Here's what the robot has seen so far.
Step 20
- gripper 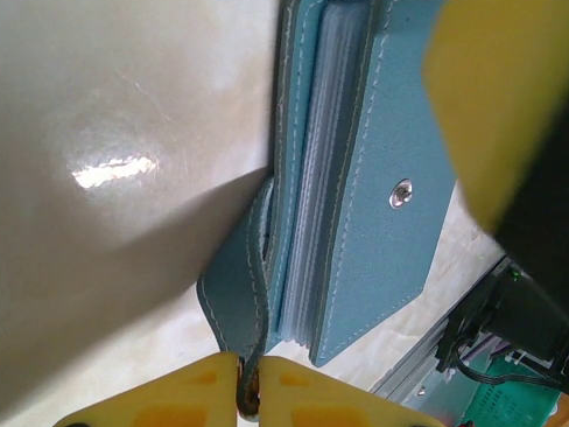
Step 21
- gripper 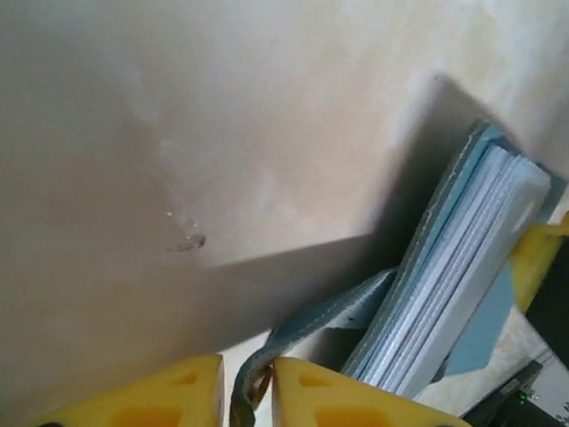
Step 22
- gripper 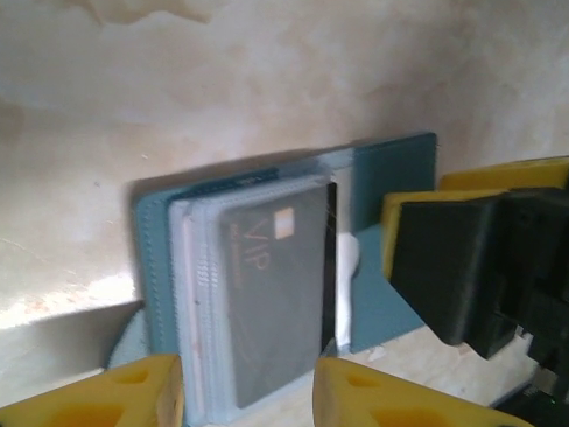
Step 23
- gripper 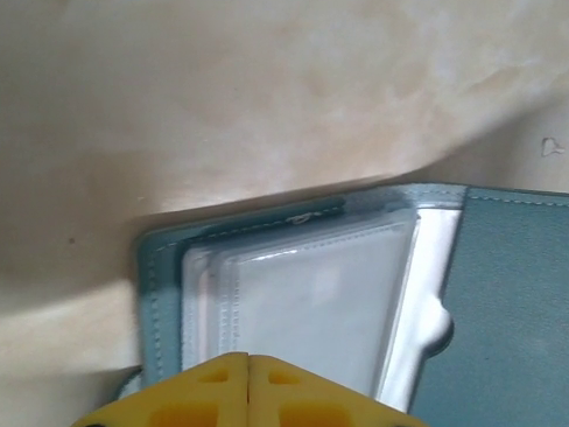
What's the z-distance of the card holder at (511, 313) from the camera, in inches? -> around 6.0 in
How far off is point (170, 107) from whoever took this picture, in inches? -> around 3.7 in
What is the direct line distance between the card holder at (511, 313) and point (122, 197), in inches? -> around 4.9 in
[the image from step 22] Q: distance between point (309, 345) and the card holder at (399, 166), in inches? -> around 3.6 in
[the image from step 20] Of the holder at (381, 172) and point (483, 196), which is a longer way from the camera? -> the holder at (381, 172)
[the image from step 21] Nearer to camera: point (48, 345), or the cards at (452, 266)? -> point (48, 345)
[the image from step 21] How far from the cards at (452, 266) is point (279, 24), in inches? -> around 3.6 in
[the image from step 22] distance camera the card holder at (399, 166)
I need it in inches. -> around 8.7 in
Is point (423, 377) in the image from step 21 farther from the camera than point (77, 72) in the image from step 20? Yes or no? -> yes
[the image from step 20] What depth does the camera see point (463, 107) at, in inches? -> around 2.9 in
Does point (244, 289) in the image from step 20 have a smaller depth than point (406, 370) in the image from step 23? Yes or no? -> yes
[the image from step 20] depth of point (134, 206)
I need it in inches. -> around 3.3 in
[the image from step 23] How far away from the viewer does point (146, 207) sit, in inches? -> around 4.0 in
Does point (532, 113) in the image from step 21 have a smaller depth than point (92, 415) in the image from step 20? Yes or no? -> no
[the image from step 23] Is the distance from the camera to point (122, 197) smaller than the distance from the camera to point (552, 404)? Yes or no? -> yes
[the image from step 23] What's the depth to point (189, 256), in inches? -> around 4.1 in
